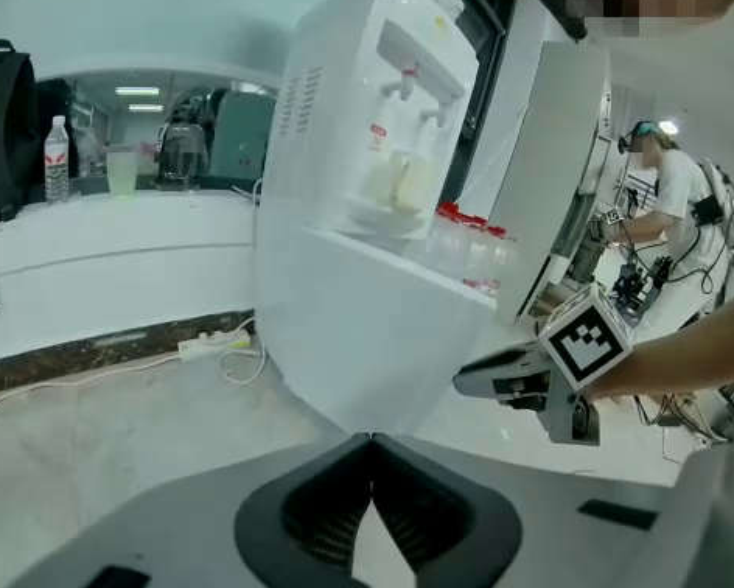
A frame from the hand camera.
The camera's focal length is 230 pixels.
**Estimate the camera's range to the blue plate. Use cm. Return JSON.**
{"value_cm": null}

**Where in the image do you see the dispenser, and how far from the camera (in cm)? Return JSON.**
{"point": [366, 181], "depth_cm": 39.0}

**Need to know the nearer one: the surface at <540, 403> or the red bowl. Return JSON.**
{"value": null}

